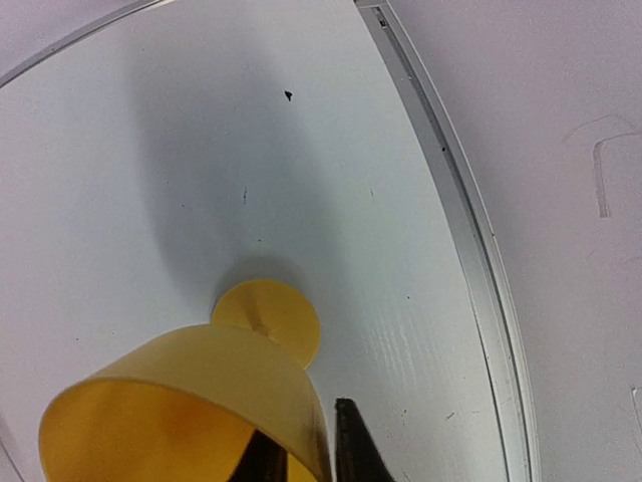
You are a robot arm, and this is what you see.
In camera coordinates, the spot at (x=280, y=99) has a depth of 24.2 cm.
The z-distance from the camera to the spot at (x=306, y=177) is 24.1 cm.
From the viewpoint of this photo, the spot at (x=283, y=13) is 24.6 cm away.
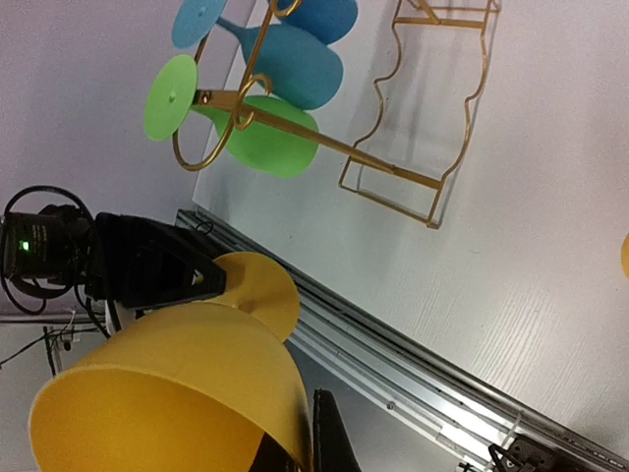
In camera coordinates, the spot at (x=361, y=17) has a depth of 53.6 cm.
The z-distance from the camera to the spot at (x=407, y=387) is 43.7 cm.
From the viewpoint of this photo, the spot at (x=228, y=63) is 81.0 cm away.
